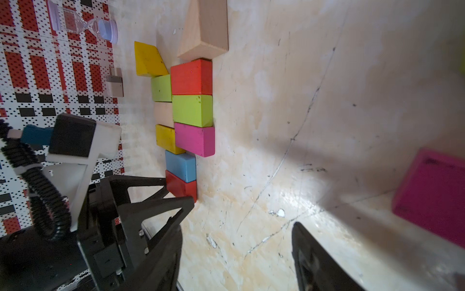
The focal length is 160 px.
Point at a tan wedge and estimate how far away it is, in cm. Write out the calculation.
Location: (203, 29)
Edges: (183, 30), (228, 30)
Apparent span = 228 - 183 = 45 px
True span: about 3.7 cm
Depth = focal length * true span / apparent span = 160 * 3.7 / 45 = 13.2 cm
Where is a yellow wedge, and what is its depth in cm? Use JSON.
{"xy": [148, 59], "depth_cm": 21.7}
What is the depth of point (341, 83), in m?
0.09
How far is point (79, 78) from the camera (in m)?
0.43
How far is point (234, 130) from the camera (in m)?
0.15
